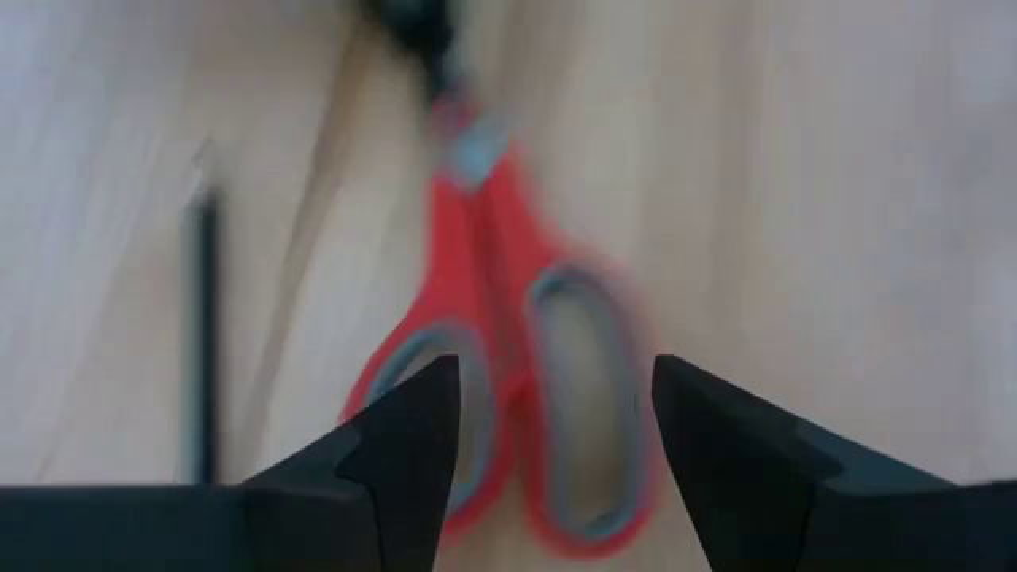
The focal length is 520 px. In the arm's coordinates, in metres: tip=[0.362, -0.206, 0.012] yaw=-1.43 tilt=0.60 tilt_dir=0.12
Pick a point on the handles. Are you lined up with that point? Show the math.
Handles: at (525, 382)
Going straight down, the gripper lands at: (552, 386)
Error right in the image ~ -0.006 m
Error up in the image ~ 0.001 m
Image right, in the arm's axes = (cos(yaw), sin(yaw)) = (cos(-1.43), sin(-1.43)) = (0.140, -0.990)
Image up, in the arm's axes = (-sin(yaw), cos(yaw)) = (0.990, 0.140)
Move = error right * image right + error up * image up = -0.006 * (0.140, -0.990) + 0.001 * (0.990, 0.140) = (0.000, 0.006) m
New position = tip + move = (0.362, -0.206) + (0.000, 0.006) = (0.362, -0.200) m
Distance to move = sqrt(0.000**2 + 0.006**2) = 0.006 m
Lined up (within 0.02 m)? 0.006 < 0.02, so yes
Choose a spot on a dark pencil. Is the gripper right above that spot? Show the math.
Dark pencil: at (202, 332)
Going straight down, the gripper lands at: (552, 386)
Error right in the image ~ -0.090 m
Error up in the image ~ 0.014 m
Image right, in the arm's axes = (cos(yaw), sin(yaw)) = (cos(-1.43), sin(-1.43)) = (0.140, -0.990)
Image up, in the arm's axes = (-sin(yaw), cos(yaw)) = (0.990, 0.140)
Move = error right * image right + error up * image up = -0.090 * (0.140, -0.990) + 0.014 * (0.990, 0.140) = (0.001, 0.091) m
New position = tip + move = (0.362, -0.206) + (0.001, 0.091) = (0.363, -0.115) m
Distance to move = sqrt(0.001**2 + 0.091**2) = 0.091 m
Lined up (within 0.02 m)? 0.091 >= 0.02, so no
